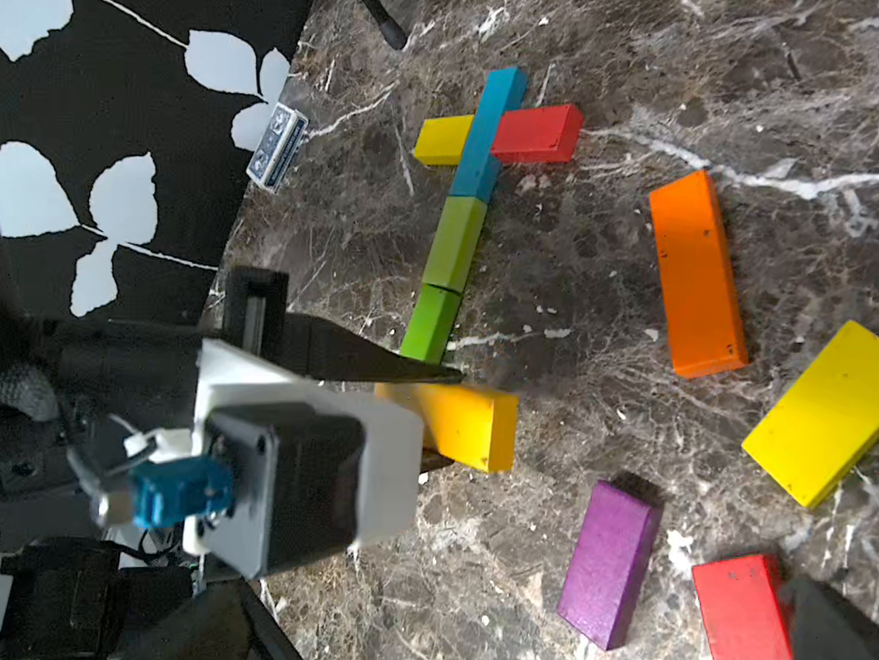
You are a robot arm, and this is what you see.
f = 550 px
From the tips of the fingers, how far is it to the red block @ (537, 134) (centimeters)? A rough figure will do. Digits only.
29

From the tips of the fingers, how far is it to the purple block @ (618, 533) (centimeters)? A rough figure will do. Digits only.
16

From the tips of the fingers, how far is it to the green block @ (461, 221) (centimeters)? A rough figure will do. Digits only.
29

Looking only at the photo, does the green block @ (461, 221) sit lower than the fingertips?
no

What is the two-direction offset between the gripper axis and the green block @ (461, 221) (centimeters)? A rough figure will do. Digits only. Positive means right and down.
[-3, 3]

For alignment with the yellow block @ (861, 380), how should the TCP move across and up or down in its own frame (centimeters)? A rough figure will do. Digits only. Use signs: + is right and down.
[13, 2]

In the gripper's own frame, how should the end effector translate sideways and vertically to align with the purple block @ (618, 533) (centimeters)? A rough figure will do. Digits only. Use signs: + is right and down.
[5, 10]

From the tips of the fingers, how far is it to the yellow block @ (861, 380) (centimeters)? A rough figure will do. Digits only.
16

